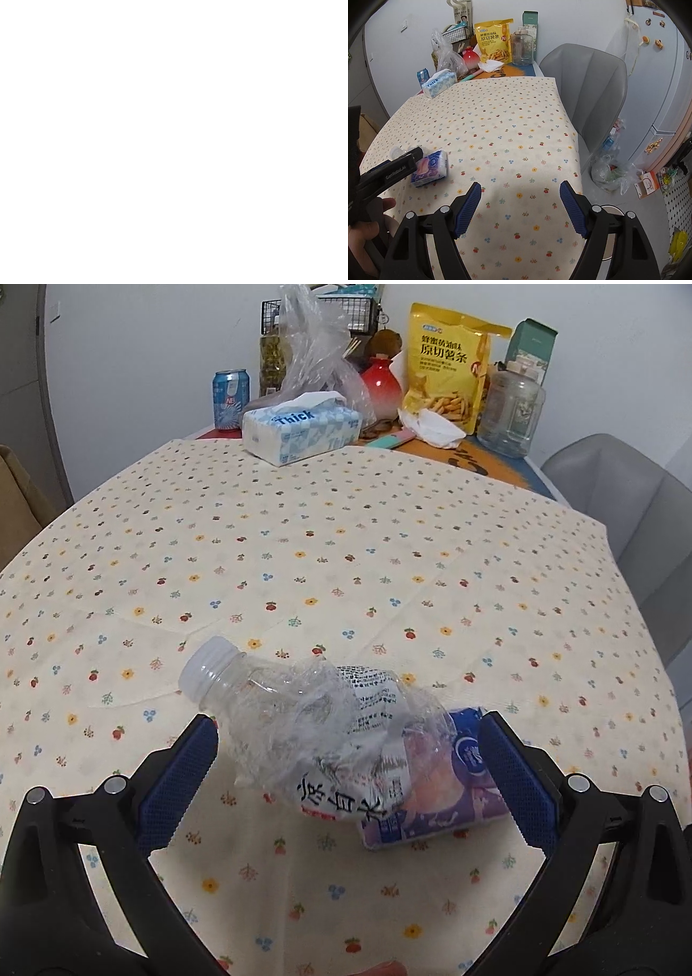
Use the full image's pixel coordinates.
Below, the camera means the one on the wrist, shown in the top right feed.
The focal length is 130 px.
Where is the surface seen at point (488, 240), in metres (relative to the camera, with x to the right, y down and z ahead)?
(-0.040, 0.116, 0.133)

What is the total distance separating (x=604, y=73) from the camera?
44.7 cm

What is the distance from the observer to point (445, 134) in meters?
0.264

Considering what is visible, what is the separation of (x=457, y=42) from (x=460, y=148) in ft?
2.545

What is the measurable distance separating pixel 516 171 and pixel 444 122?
232 millimetres

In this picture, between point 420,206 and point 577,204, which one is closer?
point 577,204

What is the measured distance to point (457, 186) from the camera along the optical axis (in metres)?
0.183

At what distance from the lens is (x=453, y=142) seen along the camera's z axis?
0.247 m

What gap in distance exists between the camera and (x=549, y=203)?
0.540ft

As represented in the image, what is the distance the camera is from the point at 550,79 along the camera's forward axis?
0.439 m

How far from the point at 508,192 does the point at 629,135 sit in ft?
3.538

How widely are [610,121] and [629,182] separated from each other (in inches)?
21.90

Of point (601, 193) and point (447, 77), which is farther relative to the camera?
point (601, 193)

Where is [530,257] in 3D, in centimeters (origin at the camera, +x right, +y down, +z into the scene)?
(1.3, 13.1, 11.8)

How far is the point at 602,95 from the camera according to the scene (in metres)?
0.489

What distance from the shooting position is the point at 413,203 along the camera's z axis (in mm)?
157
